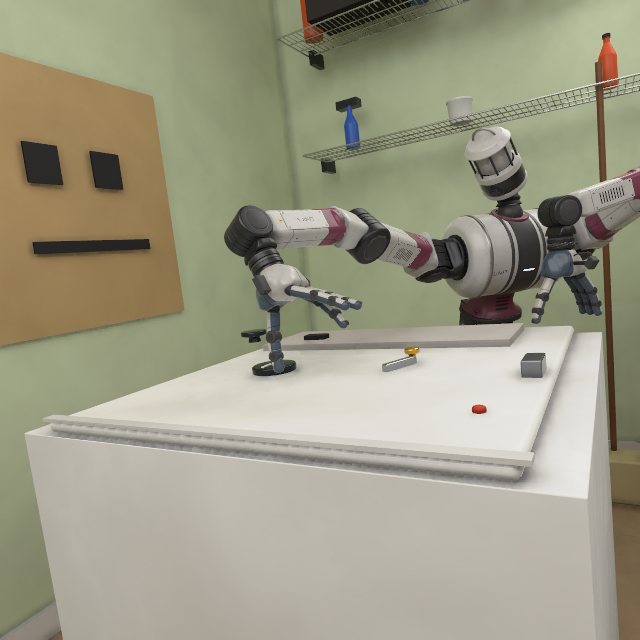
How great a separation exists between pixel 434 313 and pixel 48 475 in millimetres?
2211

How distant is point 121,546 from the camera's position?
78.1cm

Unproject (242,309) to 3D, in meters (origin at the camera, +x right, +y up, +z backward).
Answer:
(-0.393, 0.053, -2.587)

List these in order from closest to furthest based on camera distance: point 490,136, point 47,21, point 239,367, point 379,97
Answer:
1. point 239,367
2. point 490,136
3. point 47,21
4. point 379,97

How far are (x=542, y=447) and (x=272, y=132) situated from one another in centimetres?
267.4

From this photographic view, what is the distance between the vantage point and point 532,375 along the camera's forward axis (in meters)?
0.764

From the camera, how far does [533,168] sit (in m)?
2.415

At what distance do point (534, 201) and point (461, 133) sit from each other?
1.632ft

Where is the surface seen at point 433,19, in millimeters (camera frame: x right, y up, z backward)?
(563, 1490, -2531)

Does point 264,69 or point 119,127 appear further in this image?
point 264,69

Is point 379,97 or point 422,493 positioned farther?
point 379,97

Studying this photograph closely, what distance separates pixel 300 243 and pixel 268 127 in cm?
209.5

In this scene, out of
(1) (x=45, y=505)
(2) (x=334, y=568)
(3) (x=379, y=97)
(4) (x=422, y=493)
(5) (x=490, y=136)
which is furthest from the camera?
(3) (x=379, y=97)

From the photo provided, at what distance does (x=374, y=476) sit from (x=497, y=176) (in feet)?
3.436

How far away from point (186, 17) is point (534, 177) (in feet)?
5.824

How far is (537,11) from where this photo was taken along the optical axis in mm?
2308

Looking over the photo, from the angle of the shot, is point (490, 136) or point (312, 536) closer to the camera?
point (312, 536)

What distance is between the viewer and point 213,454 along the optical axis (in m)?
0.656

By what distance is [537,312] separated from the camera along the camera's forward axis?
1.165 m

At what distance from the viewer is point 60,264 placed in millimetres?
1735

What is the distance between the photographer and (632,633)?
1.379 meters

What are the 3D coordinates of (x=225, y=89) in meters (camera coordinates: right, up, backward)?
(-0.472, 1.151, -2.549)

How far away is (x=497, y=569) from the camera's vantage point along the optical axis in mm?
491
